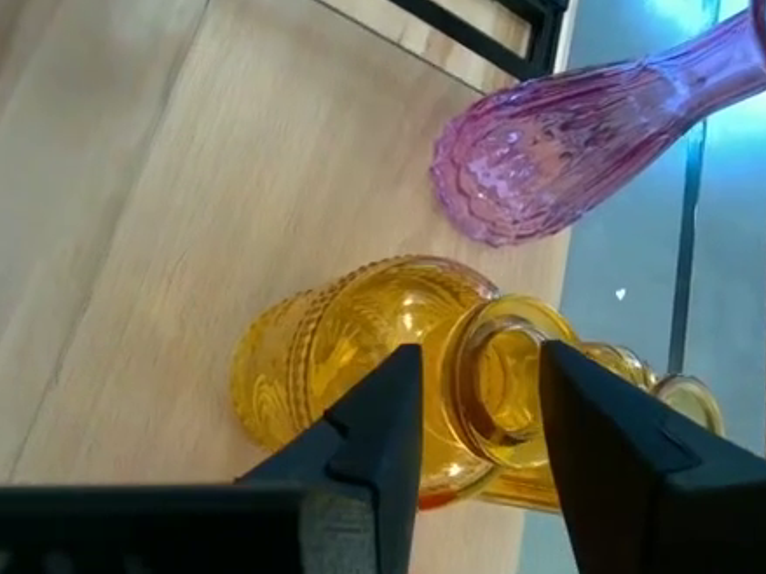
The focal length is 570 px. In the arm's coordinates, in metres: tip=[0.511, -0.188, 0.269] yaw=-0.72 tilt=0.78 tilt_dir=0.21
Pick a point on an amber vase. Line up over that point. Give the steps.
Amber vase: pixel (421, 300)
Spot straight below the gripper: (467, 368)
Error right in the picture ≈ 0.005 m (measured parallel to the ground, though from here the point appears left of the landing spot)
Error up in the picture ≈ 0.019 m
Picture right, in the arm's axes = (cos(yaw), sin(yaw)) = (cos(-0.72), sin(-0.72)) = (0.752, -0.659)
Picture up, in the arm's axes = (-sin(yaw), cos(yaw)) = (0.659, 0.752)
Move = error right × picture right + error up × picture up = 0.005 × (0.752, -0.659) + 0.019 × (0.659, 0.752) = (0.016, 0.011) m
Goal = tip + move = (0.511, -0.188) + (0.016, 0.011) = (0.527, -0.177) m
Length of the move = √(0.016² + 0.011²) = 0.019 m
Lined up before the move (within 0.02 m)? 0.019 < 0.02, so yes
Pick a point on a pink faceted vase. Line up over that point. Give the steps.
Pink faceted vase: pixel (555, 138)
Spot straight below the gripper: (467, 368)
Error right in the picture ≈ 0.073 m
Error up in the picture ≈ 0.091 m
Picture right, in the arm's axes = (cos(yaw), sin(yaw)) = (cos(-0.72), sin(-0.72)) = (0.752, -0.659)
Picture up, in the arm's axes = (-sin(yaw), cos(yaw)) = (0.659, 0.752)
Move = error right × picture right + error up × picture up = 0.073 × (0.752, -0.659) + 0.091 × (0.659, 0.752) = (0.115, 0.020) m
Goal = tip + move = (0.511, -0.188) + (0.115, 0.020) = (0.626, -0.168) m
Length of the move = √(0.115² + 0.020²) = 0.117 m
Lined up before the move (within 0.02 m)? 0.117 ≥ 0.02, so no
